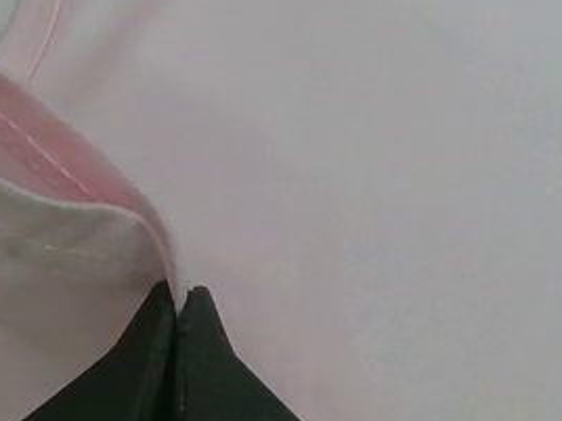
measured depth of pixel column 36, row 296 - 7 in
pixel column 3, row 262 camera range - 7 in
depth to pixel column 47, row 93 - 9 in
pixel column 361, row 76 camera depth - 10 in
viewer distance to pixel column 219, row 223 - 9 in
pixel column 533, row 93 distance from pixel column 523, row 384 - 4 in
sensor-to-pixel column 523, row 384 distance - 10 in
